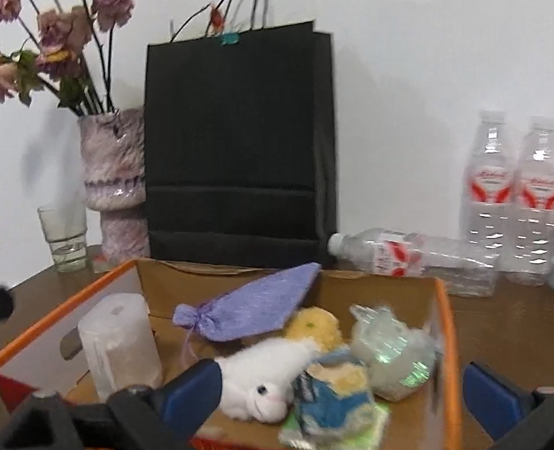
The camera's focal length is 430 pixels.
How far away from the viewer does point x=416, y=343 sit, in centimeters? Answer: The camera is 29.5 centimeters from point x=416, y=343.
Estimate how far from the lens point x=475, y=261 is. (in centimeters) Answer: About 47.5 centimeters from the camera.
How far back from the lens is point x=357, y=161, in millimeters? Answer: I'd estimate 598 millimeters.
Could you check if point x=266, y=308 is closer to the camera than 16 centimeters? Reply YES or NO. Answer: NO
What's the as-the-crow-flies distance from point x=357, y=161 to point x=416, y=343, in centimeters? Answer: Roughly 35.3 centimeters.
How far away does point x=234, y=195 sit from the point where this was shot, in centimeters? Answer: That's 54.9 centimeters.
